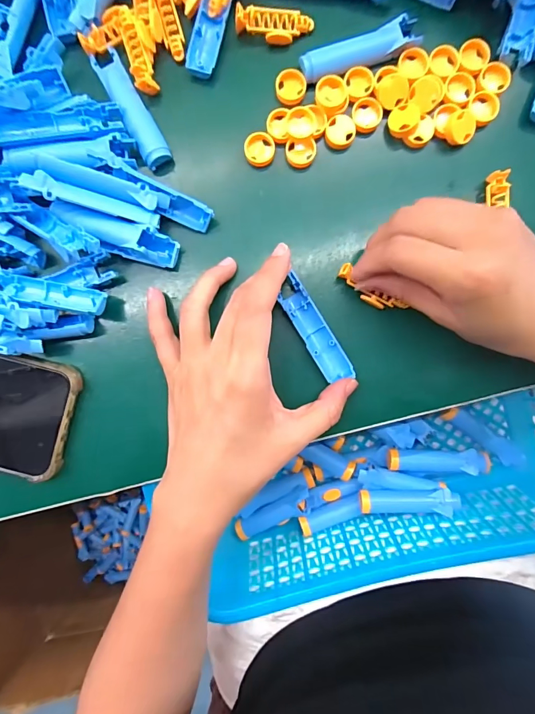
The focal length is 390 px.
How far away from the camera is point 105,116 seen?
24.3 cm

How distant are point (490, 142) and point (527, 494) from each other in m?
0.286

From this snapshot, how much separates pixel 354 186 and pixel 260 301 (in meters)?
0.119

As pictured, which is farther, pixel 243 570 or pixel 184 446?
pixel 243 570

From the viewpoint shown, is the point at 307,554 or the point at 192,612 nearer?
the point at 192,612

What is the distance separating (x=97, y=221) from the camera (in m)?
0.236

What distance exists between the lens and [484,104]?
0.815ft

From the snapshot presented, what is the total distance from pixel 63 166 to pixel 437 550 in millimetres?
366

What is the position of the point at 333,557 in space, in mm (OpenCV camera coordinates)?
(54, 164, 319)

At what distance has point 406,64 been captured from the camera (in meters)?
0.251

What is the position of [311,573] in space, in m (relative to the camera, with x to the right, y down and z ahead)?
(0.035, 0.173, 0.311)

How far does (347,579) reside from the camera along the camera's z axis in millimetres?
300

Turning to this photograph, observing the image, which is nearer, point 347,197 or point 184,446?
point 184,446

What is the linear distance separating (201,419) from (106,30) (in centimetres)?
25.2

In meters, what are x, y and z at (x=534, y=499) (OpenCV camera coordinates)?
(0.228, 0.122, 0.333)

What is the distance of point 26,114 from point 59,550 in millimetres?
872

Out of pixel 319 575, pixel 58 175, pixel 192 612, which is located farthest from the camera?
pixel 319 575

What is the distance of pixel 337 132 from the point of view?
24.7cm

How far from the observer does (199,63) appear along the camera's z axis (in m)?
0.248

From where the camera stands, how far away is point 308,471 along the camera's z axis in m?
0.362

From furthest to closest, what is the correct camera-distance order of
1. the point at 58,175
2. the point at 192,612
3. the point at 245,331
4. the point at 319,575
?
the point at 319,575 → the point at 192,612 → the point at 58,175 → the point at 245,331

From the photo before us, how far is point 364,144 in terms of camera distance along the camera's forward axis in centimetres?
25.9

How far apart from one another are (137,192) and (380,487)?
298 mm
